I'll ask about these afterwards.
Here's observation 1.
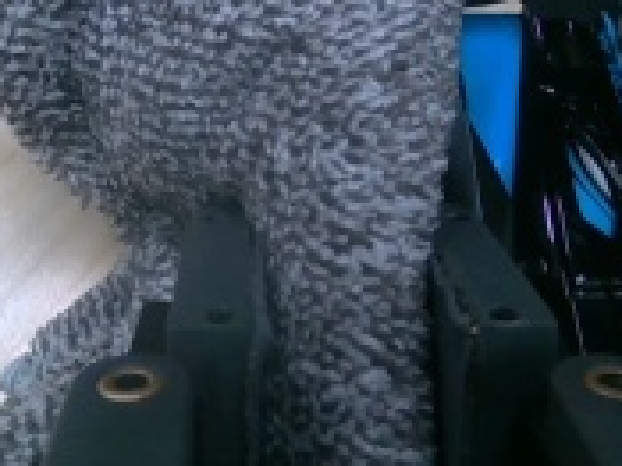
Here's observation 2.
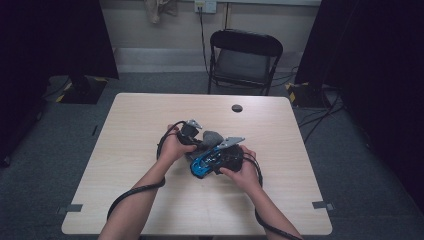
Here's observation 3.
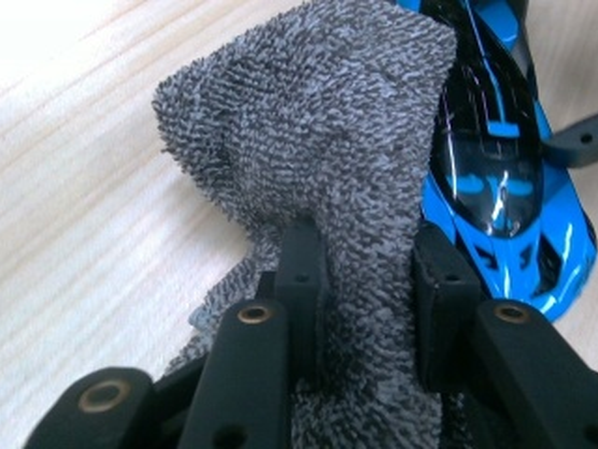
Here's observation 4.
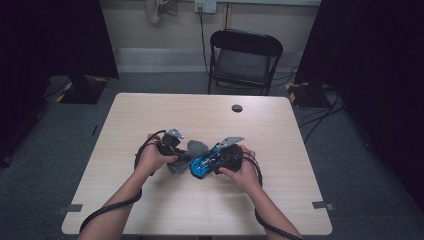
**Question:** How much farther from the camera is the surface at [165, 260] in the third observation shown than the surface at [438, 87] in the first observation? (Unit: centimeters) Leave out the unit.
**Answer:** 4.3

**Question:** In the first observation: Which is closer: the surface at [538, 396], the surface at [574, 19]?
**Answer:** surface at [538, 396]

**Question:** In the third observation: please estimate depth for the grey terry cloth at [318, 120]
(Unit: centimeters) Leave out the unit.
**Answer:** 8.5

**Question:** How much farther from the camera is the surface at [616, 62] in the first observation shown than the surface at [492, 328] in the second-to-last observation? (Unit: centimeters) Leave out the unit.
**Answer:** 7.4

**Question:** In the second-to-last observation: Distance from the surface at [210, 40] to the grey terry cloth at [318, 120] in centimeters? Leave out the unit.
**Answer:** 10.2

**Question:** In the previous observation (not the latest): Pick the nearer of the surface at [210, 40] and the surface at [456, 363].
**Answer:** surface at [456, 363]

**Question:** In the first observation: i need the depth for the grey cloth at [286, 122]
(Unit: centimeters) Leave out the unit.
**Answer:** 8.3

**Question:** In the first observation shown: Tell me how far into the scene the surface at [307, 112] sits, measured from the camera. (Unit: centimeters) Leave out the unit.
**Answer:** 8.2

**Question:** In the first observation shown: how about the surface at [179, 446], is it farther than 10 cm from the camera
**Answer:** No

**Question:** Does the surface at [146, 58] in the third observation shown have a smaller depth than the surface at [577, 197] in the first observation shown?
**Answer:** No

